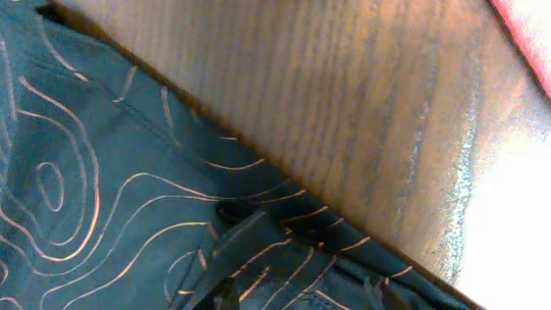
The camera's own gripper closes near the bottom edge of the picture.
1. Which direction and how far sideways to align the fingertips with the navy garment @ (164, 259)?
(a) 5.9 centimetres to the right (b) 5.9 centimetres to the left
b
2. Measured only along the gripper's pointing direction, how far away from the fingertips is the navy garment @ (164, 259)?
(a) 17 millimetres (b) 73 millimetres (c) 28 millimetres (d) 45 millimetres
d
